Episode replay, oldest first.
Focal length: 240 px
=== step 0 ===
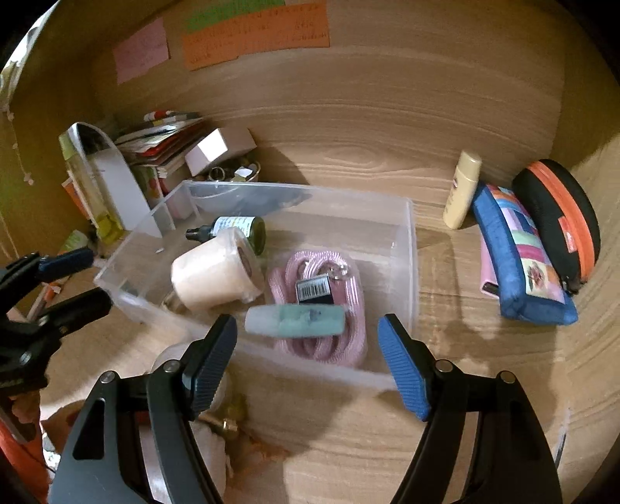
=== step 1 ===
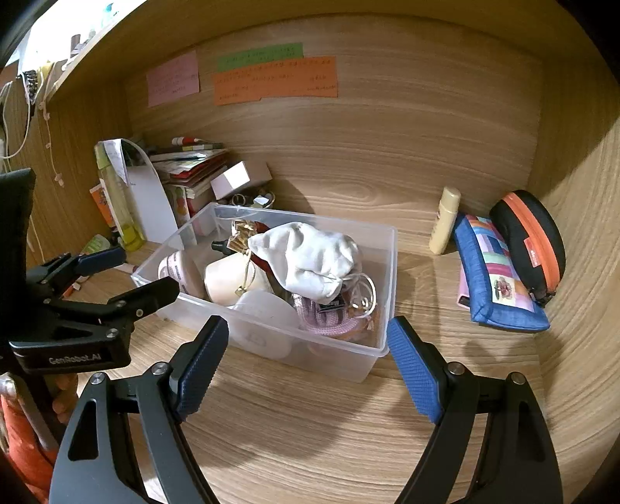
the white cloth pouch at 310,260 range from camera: 20.0 cm
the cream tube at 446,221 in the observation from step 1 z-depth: 28.6 cm
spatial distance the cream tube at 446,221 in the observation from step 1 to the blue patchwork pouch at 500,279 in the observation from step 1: 11.8 cm
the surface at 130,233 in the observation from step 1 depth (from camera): 35.5 cm
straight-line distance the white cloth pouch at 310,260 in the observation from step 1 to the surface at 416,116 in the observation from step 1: 25.1 cm
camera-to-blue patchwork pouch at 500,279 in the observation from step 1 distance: 19.6 cm
